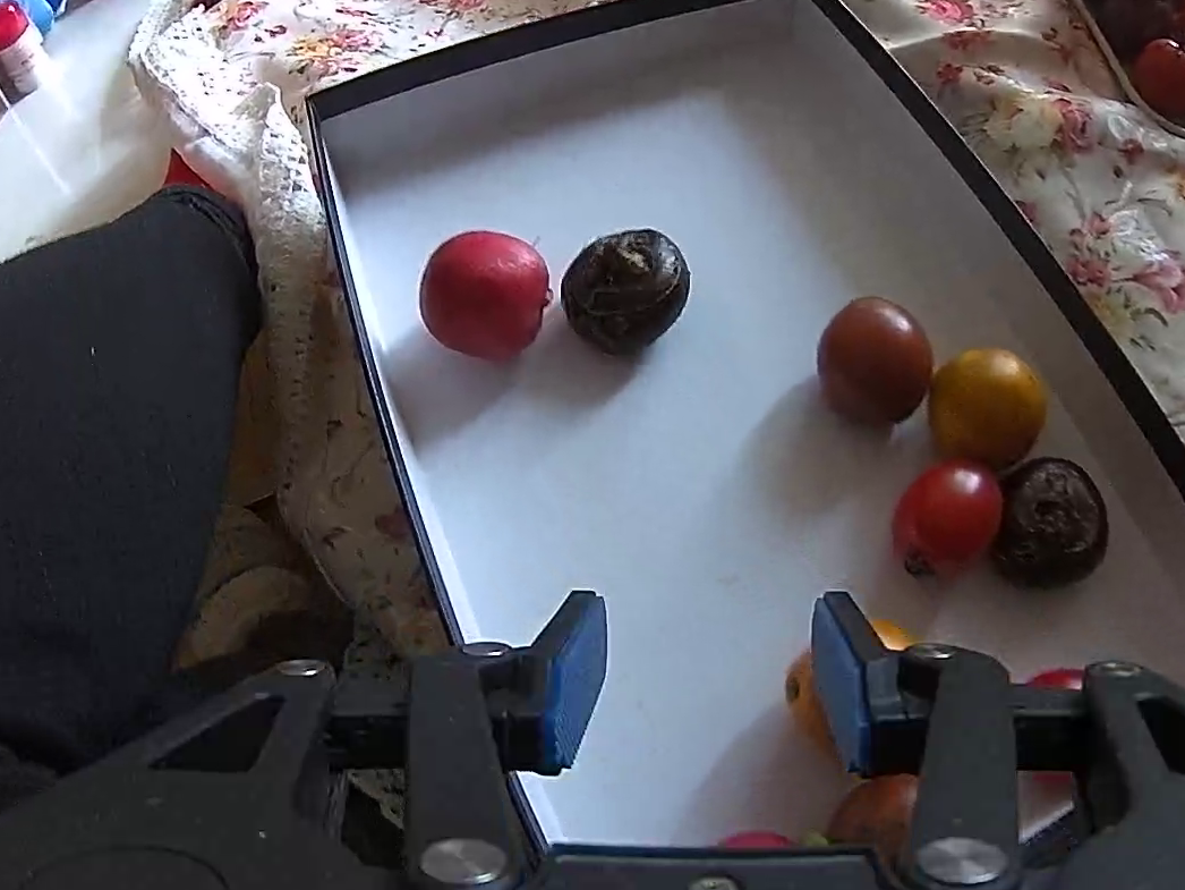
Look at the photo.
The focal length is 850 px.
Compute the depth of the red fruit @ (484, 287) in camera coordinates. Around 24.8 cm
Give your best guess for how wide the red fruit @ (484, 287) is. Around 4.0 cm
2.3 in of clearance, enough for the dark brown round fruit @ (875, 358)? Yes
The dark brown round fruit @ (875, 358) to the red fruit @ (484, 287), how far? Around 12.0 cm
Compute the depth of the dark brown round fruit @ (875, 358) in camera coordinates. Around 25.2 cm
